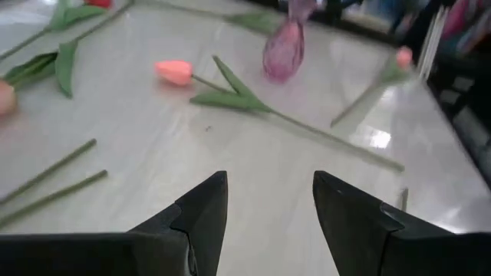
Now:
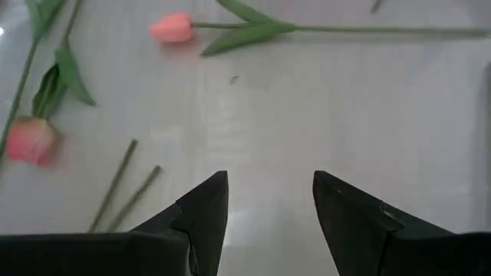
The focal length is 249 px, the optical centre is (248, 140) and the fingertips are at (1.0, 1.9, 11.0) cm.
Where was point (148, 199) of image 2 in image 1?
[78, 198]
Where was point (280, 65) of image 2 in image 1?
[250, 132]
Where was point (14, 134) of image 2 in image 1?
out of view
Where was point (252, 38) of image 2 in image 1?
[236, 105]
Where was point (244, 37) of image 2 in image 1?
[229, 101]
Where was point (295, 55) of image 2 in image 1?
[265, 130]
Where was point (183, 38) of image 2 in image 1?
[180, 82]
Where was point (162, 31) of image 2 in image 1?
[165, 69]
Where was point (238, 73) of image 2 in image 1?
[212, 125]
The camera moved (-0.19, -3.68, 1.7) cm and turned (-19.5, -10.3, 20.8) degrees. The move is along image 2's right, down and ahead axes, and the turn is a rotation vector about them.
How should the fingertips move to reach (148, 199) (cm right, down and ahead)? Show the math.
Same point in image 1: (78, 198)
Lens distortion: small
Corrected for the turn = (78, 198) rotated by (19.5, 10.3, -20.8) degrees = (155, 154)
Shift in y = 154 − 199 = -45 px
Pixels from centre = 154 − 140 = 14 px
Depth = (focal length × move down − pixels from centre × move ahead) ÷ shift = (249 × (-3.68) − 14 × 1.7) ÷ (-45) = (-916.32 − 23.8) ÷ (-45) = -940.12 ÷ (-45) = 20.9 cm
Right of the camera = (x − centre x) × depth ÷ focal length = (148 − 248) × 20.9 ÷ 249 = -8.4 cm
Down from the camera = (y − centre y) × depth ÷ focal length = (199 − 140) × 20.9 ÷ 249 = 5.0 cm
Offset = (right, down, depth) − fingertips = (-8.4, 5.0, 20.9) − (1.0, 1.9, 11.0) = (-9.4, 3.1, 9.9) cm
Is that point where the fingertips would close? no
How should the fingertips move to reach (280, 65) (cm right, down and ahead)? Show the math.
Same point in image 1: (250, 132)
Lens distortion: small
Corrected for the turn = (250, 132) rotated by (19.5, 10.3, -20.8) degrees = (277, 35)
Shift in y = 35 − 65 = -30 px
Pixels from centre = 35 − 140 = -105 px
Depth = (focal length × move down − pixels from centre × move ahead) ÷ shift = (249 × (-3.68) − (-105) × 1.7) ÷ (-30) = (-916.32 − (-178.5)) ÷ (-30) = -737.82 ÷ (-30) = 24.6 cm
Right of the camera = (x − centre x) × depth ÷ focal length = (280 − 248) × 24.6 ÷ 249 = 3.2 cm
Down from the camera = (y − centre y) × depth ÷ focal length = (65 − 140) × 24.6 ÷ 249 = -7.4 cm
Offset = (right, down, depth) − fingertips = (3.2, -7.4, 24.6) − (1.0, 1.9, 11.0) = (2.2, -9.3, 13.6) cm
Is that point where the fingertips would close? no
